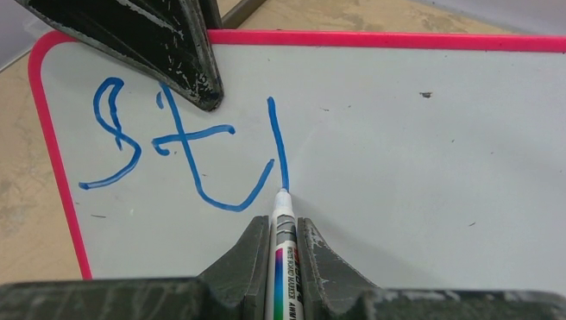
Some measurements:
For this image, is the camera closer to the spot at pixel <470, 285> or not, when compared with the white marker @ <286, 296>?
No
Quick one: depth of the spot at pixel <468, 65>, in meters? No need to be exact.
Looks like 0.15 m.
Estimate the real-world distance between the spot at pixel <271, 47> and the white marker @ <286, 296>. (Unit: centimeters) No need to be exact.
Straight line: 10 cm.
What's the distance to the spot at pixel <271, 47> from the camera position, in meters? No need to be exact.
About 0.16 m.
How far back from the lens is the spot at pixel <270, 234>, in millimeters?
128 mm from the camera.
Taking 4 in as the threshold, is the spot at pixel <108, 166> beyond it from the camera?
Yes
